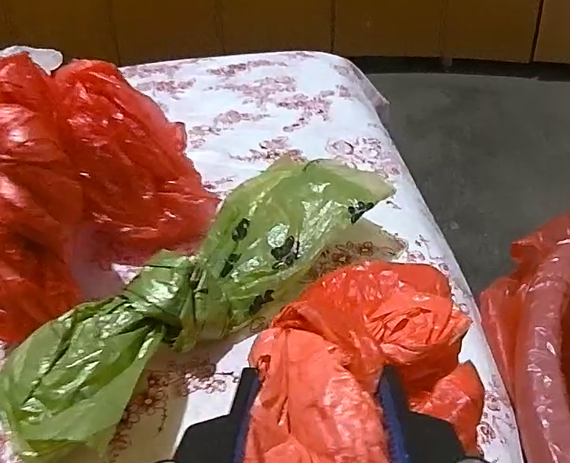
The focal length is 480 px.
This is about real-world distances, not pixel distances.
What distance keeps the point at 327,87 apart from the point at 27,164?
0.259 meters

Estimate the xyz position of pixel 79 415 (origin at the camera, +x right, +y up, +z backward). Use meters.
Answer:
(-0.062, -0.053, -0.127)

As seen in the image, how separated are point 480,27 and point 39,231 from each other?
69.88 inches

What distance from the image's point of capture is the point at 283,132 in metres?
0.318

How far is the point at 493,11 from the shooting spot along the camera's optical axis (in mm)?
1520

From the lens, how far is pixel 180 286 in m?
0.173

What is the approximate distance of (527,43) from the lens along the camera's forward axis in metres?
1.604

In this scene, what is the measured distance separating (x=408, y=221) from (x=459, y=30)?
1.621m

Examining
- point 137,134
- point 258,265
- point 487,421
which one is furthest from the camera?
point 137,134

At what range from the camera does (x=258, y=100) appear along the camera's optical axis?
361mm

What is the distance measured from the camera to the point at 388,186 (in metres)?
0.212

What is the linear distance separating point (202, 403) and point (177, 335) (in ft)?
0.087

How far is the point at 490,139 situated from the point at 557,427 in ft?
4.332

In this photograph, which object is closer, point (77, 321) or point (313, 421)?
point (313, 421)

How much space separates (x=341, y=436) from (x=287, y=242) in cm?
11.6

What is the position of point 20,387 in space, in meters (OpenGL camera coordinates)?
(-0.093, -0.052, -0.144)

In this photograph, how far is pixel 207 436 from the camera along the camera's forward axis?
86mm

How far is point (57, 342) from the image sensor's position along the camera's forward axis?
0.505 feet

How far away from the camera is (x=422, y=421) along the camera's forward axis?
3.44 inches

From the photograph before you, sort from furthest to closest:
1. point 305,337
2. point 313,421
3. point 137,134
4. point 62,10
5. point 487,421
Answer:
point 62,10 → point 137,134 → point 487,421 → point 305,337 → point 313,421

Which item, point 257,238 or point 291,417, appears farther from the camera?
point 257,238

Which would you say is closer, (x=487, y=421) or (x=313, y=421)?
(x=313, y=421)

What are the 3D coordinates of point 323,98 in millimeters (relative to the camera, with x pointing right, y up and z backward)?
(29, 102, -359)
